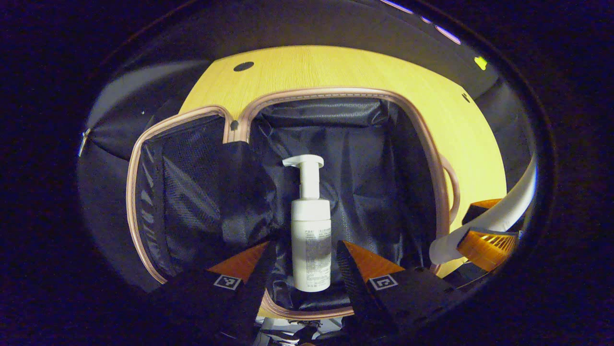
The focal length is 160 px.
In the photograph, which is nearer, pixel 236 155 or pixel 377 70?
pixel 236 155

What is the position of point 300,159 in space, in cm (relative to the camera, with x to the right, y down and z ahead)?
(-1.1, -2.1, 17.2)

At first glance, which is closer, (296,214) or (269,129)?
(296,214)

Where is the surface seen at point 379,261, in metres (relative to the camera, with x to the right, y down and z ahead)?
(0.051, 0.071, 0.090)

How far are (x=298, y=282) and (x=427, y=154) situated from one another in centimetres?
21.8

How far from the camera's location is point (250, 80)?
10.29 inches

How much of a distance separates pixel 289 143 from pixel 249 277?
183 millimetres

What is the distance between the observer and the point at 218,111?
16.4 cm

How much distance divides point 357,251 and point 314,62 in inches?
16.35

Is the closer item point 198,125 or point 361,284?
point 361,284

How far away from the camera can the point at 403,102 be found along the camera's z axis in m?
0.141

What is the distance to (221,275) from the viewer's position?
2.50 inches

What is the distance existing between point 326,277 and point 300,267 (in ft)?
0.109

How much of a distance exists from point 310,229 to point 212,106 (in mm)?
215

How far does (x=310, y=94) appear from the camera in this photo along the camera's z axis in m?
0.160

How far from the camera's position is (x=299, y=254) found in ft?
0.469

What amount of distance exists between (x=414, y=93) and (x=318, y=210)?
39.5 cm

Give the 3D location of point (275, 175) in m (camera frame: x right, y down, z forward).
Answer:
(-0.046, -0.001, 0.199)

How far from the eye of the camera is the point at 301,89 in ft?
0.515

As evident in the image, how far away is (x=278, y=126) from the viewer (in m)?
0.204

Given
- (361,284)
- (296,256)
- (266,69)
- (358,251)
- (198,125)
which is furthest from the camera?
(266,69)

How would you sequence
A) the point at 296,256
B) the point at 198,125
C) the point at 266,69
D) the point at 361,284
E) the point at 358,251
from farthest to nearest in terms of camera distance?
the point at 266,69
the point at 198,125
the point at 296,256
the point at 358,251
the point at 361,284

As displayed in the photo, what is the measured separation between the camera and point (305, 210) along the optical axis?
0.151m
